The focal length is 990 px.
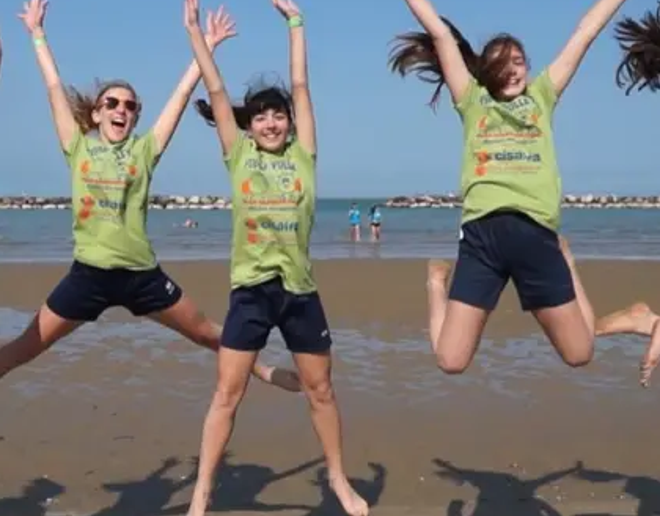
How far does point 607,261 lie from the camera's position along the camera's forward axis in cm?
2314

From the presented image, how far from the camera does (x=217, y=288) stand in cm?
1806

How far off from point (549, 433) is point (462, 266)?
323 centimetres

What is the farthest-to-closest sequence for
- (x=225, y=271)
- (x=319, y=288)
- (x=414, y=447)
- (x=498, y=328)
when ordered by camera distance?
1. (x=225, y=271)
2. (x=319, y=288)
3. (x=498, y=328)
4. (x=414, y=447)

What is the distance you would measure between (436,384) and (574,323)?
4.61 m

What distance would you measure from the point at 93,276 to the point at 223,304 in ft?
34.4

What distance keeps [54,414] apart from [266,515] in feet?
10.6

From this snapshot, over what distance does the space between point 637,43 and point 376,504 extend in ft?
11.3

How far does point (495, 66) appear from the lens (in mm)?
5693

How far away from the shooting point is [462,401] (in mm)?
9377

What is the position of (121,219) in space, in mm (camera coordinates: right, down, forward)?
(-1240, -230, 5832)

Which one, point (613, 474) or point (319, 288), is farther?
point (319, 288)

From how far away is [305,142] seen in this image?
226 inches

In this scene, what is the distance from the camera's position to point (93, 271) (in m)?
5.82

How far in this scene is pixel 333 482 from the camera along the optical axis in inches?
225

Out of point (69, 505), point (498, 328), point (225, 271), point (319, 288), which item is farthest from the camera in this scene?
point (225, 271)

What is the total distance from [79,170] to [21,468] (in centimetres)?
267

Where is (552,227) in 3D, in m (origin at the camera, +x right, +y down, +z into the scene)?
(1.24, -0.17, 5.59)

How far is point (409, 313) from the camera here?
14.8 m

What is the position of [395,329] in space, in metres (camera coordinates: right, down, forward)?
(0.88, 0.97, 13.48)

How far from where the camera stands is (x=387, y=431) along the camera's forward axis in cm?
839

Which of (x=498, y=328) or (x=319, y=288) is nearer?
(x=498, y=328)
